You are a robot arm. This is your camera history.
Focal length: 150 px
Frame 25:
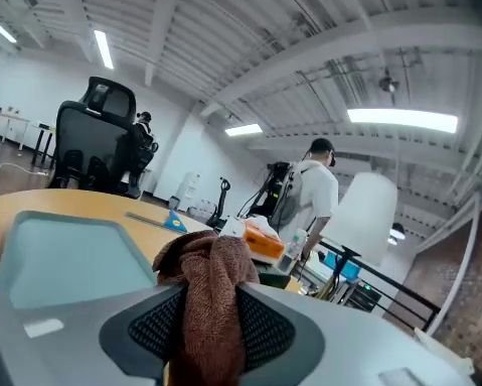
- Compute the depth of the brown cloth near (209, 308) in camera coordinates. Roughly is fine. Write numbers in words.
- eight centimetres
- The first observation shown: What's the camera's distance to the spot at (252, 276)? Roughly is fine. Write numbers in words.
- eleven centimetres
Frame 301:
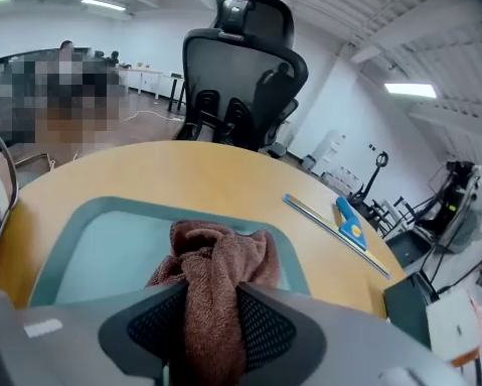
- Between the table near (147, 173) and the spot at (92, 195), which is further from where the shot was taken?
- the table near (147, 173)
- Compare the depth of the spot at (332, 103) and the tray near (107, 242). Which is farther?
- the spot at (332, 103)
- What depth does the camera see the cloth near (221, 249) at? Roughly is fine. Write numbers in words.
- eleven centimetres
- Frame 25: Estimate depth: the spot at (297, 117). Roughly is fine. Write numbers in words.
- two hundred ninety-seven centimetres
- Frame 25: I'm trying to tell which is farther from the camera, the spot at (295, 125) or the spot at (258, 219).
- the spot at (295, 125)
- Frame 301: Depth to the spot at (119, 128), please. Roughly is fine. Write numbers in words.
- one hundred seventy-two centimetres
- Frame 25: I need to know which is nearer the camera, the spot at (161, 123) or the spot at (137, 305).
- the spot at (137, 305)
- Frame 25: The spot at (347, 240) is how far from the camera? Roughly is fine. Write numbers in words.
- twenty-nine centimetres
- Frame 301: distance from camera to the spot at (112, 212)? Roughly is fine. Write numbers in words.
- twelve centimetres
